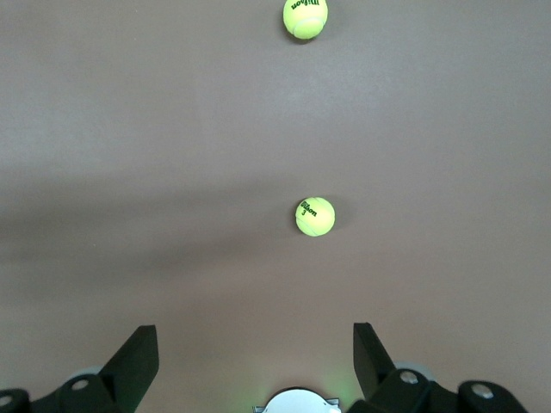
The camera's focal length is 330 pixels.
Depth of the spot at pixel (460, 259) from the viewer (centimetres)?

63.9 cm

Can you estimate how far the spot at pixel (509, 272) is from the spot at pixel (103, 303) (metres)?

0.803 m

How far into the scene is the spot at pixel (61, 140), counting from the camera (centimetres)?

58.6 cm

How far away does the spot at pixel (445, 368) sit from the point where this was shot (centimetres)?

69.7 cm

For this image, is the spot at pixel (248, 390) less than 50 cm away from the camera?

No

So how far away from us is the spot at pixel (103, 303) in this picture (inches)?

26.0 in

